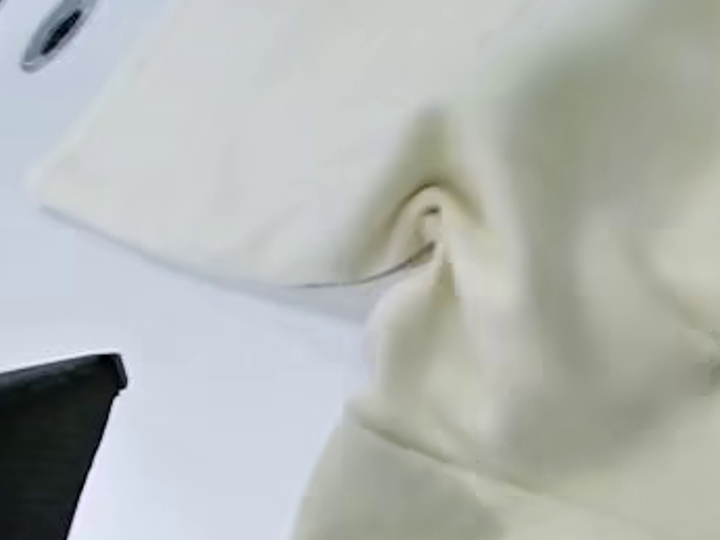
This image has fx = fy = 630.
Estimate the real-world distance between the spot at [579, 280] and the spot at [345, 295]. Tell me briefly.
Around 6.4 centimeters, point to point.
Check whether the distance from the camera to the spot at [652, 378] is below 6 centimeters.
no
Give the 3D distance separating the spot at [549, 317] and the spot at [74, 422]. Tell me briefly.
Close to 6.9 centimeters.
Which of the spot at [74, 422] and the spot at [345, 295] is at the greater distance from the camera? Tell me briefly.
The spot at [345, 295].
Work out how far the spot at [549, 317] is from the camera's viewpoint. Answer in a sentence.
It's 9.6 centimeters away.
